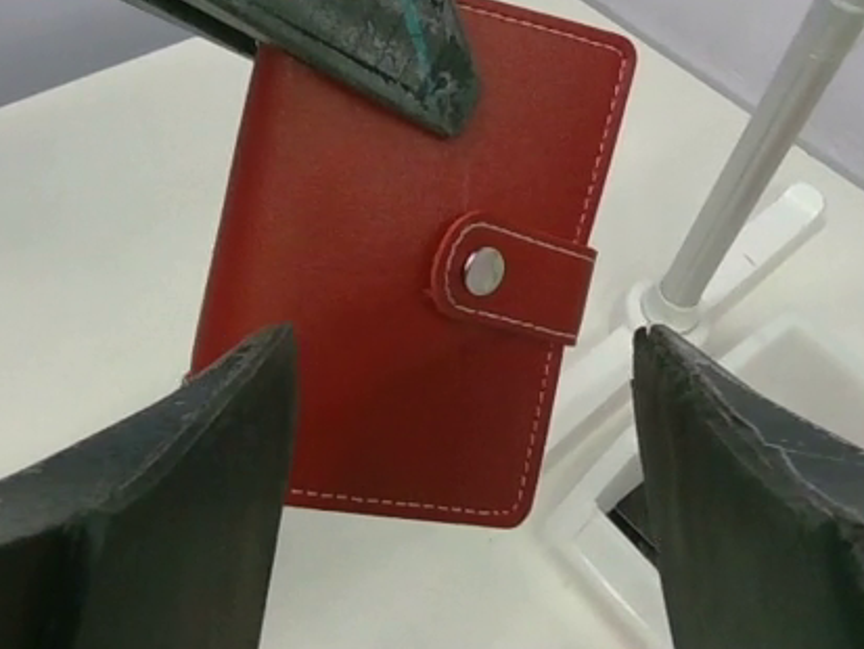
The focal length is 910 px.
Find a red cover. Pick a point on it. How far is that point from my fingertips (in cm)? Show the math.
Where the fingertips would meet: at (462, 341), depth ≈ 15.0 cm
Red cover: at (369, 204), depth ≈ 17.3 cm
Ahead = object depth - fingertip depth = 17.3 - 15.0 = 2.3 cm
Right of the fingertips ≈ -1.8 cm
Down from the fingertips ≈ -2.4 cm
Straight-line distance = √(ahead² + right² + down²) = √(2.3² + (-1.8)² + (-2.4)²) = 3.8 cm
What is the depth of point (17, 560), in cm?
5.8
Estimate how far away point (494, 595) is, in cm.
44.0
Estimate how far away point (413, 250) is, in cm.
17.5
